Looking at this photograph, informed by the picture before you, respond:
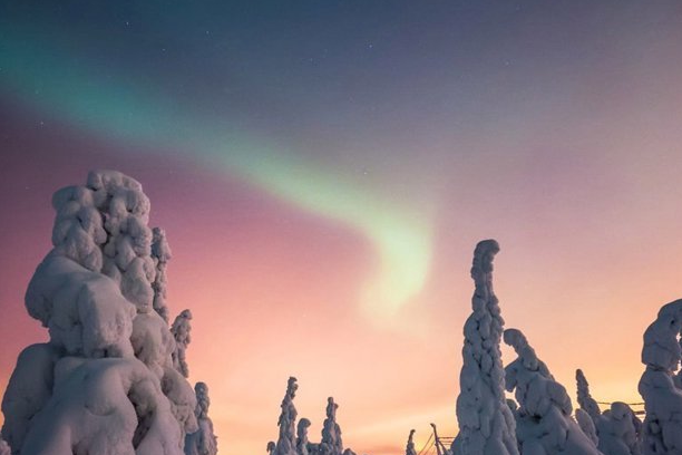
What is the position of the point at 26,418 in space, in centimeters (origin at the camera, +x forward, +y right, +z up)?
(551, -408, -249)

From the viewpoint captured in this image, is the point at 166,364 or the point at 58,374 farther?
the point at 166,364

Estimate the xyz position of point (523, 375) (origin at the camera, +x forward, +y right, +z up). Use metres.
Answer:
(19.23, 8.11, -6.62)

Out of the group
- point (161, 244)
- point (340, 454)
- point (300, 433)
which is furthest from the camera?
point (340, 454)

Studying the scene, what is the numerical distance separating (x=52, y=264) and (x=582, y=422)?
3346 cm

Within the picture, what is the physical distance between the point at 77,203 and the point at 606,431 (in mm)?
30943

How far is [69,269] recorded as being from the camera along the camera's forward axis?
6156mm

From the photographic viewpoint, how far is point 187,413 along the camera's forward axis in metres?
6.94

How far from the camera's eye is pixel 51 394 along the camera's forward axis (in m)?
5.63

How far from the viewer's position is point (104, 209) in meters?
7.22

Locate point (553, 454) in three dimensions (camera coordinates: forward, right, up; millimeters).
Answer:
(17738, 8792, -9436)

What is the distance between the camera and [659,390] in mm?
14159

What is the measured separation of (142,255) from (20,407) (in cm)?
260

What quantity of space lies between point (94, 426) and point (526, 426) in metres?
18.6

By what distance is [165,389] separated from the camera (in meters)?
6.91

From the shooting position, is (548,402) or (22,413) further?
(548,402)

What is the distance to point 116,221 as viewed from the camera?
23.1ft

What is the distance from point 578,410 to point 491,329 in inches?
805

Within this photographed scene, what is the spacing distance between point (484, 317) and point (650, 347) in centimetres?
579

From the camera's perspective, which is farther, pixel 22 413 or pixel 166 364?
pixel 166 364

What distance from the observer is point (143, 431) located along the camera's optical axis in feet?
18.6

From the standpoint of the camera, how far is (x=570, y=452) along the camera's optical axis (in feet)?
57.3

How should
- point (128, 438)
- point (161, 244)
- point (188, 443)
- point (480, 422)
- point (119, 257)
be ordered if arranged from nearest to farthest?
point (128, 438) < point (119, 257) < point (480, 422) < point (161, 244) < point (188, 443)
